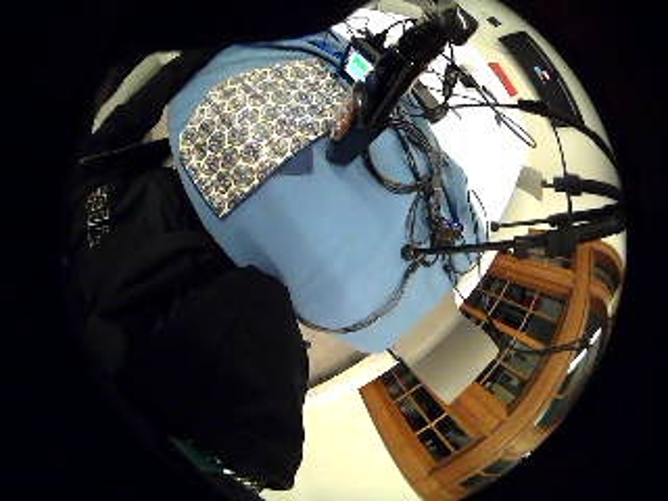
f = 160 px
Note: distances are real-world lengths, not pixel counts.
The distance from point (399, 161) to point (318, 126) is seven inches.
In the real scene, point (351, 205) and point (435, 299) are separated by thirteen inches, point to point.
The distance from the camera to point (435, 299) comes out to fifteen inches.
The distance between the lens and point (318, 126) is ten inches.
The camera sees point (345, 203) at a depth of eleven inches.
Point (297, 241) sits ten inches from the camera.
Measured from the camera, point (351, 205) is eleven inches away.
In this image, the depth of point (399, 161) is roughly eleven inches.
